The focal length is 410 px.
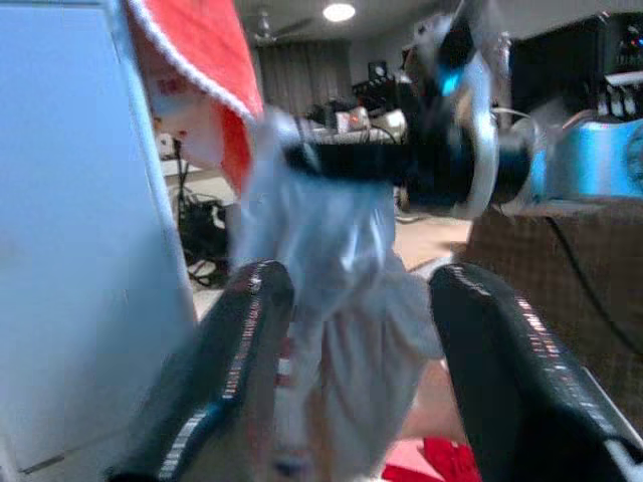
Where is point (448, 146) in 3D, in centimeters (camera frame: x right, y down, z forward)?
(6.6, -5.0, 21.9)

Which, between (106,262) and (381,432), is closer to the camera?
(106,262)

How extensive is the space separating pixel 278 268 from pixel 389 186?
0.147 metres

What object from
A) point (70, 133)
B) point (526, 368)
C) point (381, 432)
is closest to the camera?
point (526, 368)

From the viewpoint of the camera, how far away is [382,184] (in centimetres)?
22.8

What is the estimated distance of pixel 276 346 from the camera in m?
0.078

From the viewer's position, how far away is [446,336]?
0.092 m

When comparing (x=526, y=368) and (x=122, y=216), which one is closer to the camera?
(x=526, y=368)

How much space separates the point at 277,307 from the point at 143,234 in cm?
15.6

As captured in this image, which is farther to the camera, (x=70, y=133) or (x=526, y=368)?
(x=70, y=133)

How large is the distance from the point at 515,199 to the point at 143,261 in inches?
8.50

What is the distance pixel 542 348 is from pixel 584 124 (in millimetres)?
229

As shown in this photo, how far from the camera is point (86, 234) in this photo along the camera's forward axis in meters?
0.198

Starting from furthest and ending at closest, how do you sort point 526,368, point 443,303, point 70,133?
point 70,133, point 443,303, point 526,368

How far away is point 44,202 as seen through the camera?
188 mm

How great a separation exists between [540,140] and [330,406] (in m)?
0.215

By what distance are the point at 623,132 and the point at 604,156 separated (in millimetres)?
18

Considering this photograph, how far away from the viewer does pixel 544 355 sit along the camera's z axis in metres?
0.063

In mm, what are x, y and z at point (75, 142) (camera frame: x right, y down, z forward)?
(-118, -46, 193)

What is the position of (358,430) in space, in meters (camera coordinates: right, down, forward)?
(0.023, 0.131, 0.282)

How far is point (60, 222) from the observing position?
7.56 inches

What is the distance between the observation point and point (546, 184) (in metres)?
0.248

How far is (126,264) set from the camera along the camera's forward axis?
208 mm
